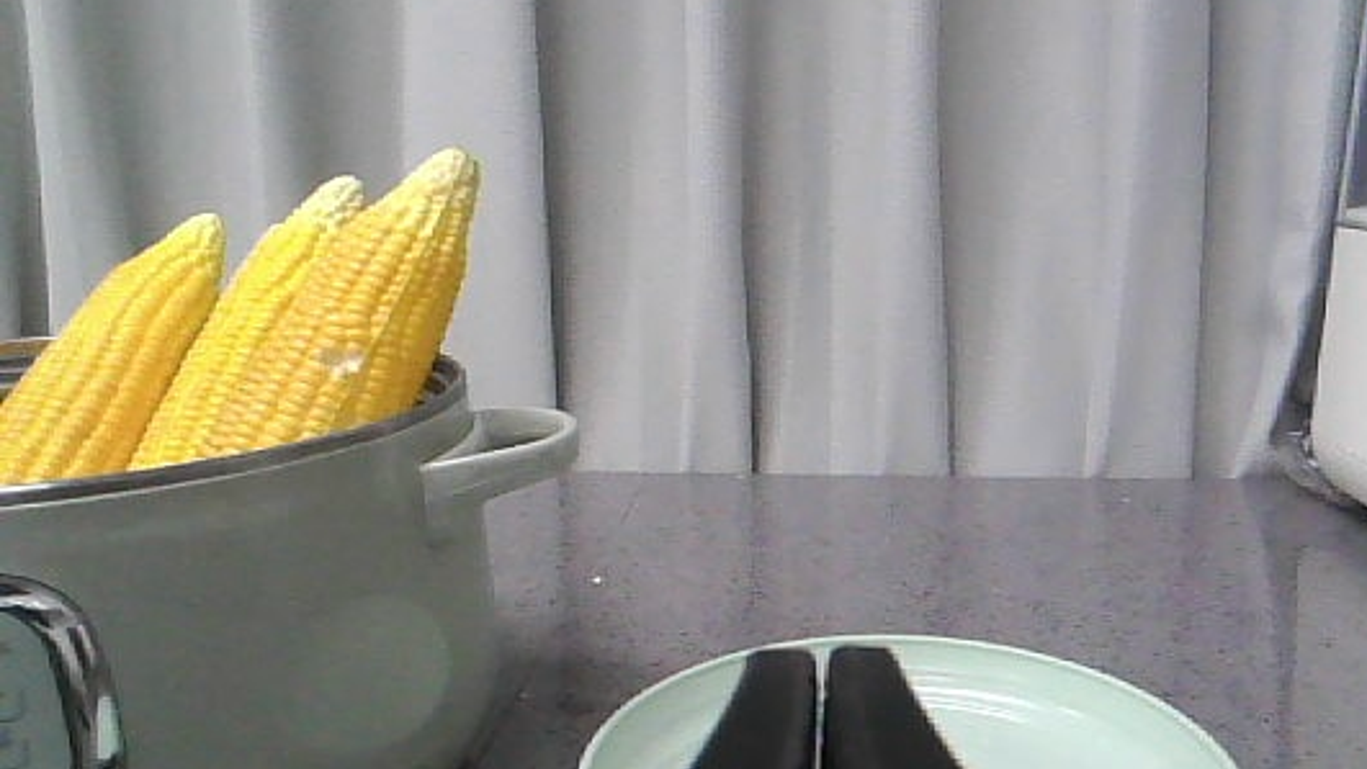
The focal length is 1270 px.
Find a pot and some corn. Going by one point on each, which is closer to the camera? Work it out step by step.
Pot: pixel (248, 657), depth ≈ 32.1 cm
Corn: pixel (78, 412), depth ≈ 42.7 cm
Comparison: 32.1 < 42.7
Closer to the camera: pot
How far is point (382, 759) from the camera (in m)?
0.360
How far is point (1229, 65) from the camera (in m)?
0.789
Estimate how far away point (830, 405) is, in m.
0.843
